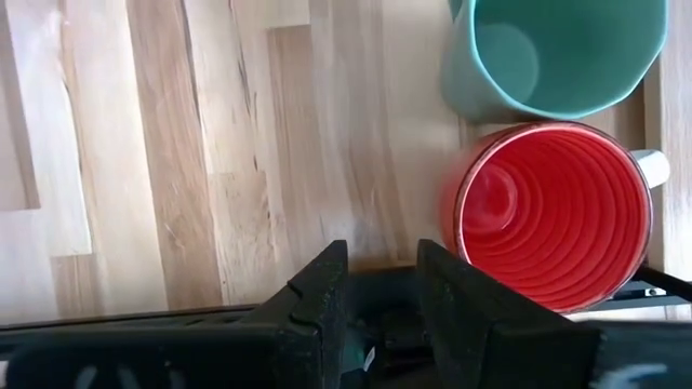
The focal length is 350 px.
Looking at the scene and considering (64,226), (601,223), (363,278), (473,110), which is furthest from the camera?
(64,226)

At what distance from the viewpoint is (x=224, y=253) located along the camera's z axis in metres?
0.263

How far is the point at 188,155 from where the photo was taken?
0.844ft

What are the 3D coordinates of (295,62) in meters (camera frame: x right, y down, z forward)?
(-0.041, -0.096, 0.250)

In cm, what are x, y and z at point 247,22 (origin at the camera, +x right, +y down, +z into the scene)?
(-7.5, -12.5, 24.8)

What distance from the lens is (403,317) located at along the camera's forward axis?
8.22 inches

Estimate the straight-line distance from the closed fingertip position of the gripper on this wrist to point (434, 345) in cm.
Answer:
3.0

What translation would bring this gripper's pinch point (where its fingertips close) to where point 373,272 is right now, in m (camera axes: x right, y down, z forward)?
(0.004, 0.036, 0.142)

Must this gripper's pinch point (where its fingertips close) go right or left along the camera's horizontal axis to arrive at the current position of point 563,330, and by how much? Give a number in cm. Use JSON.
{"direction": "right", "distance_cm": 1.6}

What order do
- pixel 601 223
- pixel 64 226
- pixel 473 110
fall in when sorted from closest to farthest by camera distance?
1. pixel 601 223
2. pixel 473 110
3. pixel 64 226

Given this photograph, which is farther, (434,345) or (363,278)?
(363,278)

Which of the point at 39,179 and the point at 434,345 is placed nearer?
the point at 434,345

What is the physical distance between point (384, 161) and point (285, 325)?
0.674 feet

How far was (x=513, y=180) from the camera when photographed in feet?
0.723

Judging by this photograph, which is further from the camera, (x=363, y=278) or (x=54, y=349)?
(x=363, y=278)

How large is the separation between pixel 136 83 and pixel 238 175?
0.327 ft

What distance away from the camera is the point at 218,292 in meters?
0.265

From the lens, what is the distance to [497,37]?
0.246m

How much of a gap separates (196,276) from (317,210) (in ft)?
0.347

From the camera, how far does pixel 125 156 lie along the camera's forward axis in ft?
0.847

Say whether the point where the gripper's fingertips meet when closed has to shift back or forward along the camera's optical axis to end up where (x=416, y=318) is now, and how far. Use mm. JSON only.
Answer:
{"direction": "forward", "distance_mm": 96}

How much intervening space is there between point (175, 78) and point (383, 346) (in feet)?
0.757

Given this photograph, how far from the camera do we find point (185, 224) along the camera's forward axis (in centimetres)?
26.2

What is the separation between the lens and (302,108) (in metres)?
0.253

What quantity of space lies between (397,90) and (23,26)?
0.274m

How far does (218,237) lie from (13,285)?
0.167m

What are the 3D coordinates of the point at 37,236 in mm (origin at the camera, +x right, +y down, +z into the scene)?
(-241, 30, 265)
